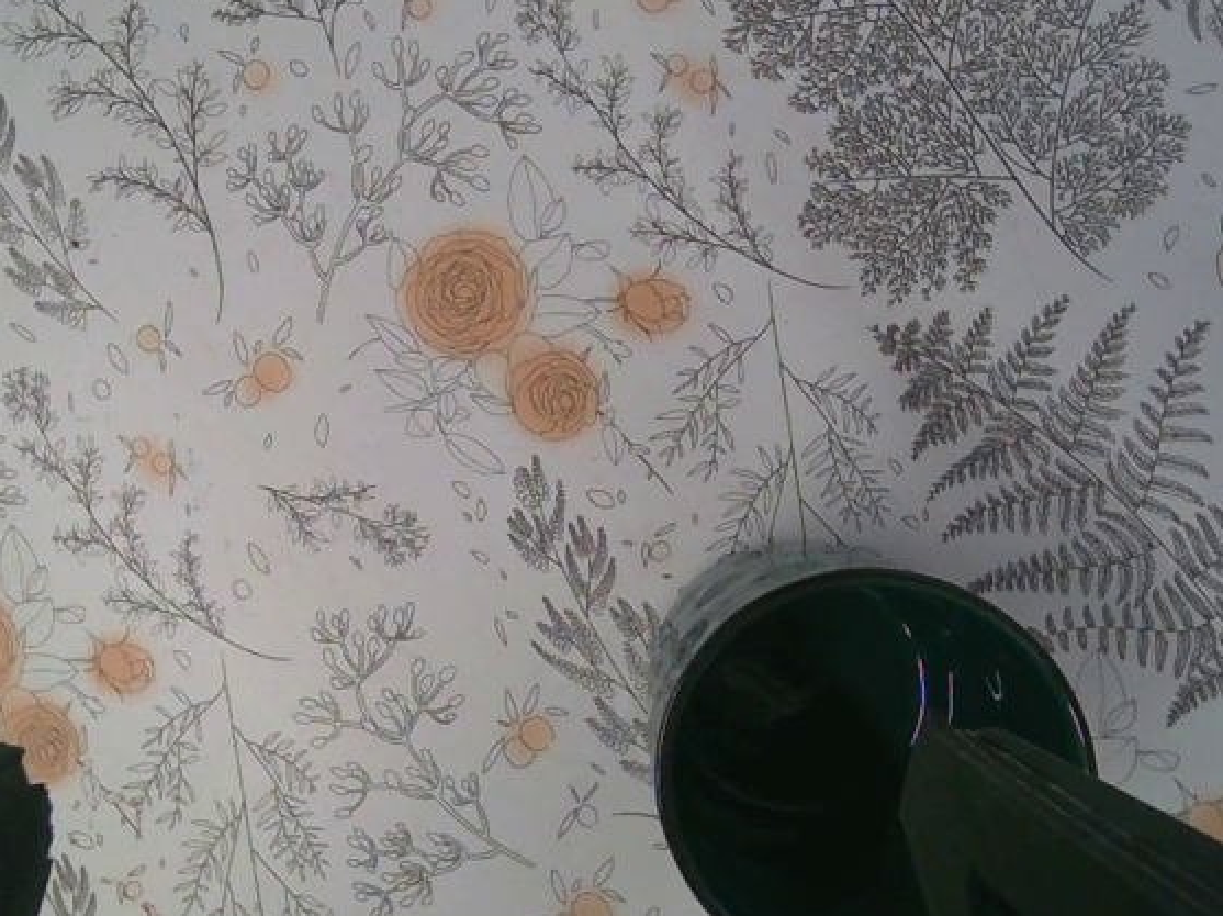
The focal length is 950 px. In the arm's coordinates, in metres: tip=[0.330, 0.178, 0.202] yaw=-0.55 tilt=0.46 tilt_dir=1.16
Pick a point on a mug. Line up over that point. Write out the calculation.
Mug: at (824, 651)
Where the gripper would land: (548, 578)
Offset right in the image ≈ 0.081 m
Offset up in the image ≈ -0.021 m
Image right, in the arm's axes = (cos(yaw), sin(yaw)) = (cos(-0.55), sin(-0.55)) = (0.853, -0.523)
Image up, in the arm's axes = (-sin(yaw), cos(yaw)) = (0.523, 0.853)
Move = offset right × image right + offset up × image up = 0.081 × (0.853, -0.523) + (-0.021) × (0.523, 0.853) = (0.058, -0.060) m
New position = tip + move = (0.330, 0.178) + (0.058, -0.060) = (0.388, 0.118) m
Length of the move = √(0.058² + (-0.060)²) = 0.083 m
Lined up before the move (within 0.02 m)? 0.083 ≥ 0.02, so no
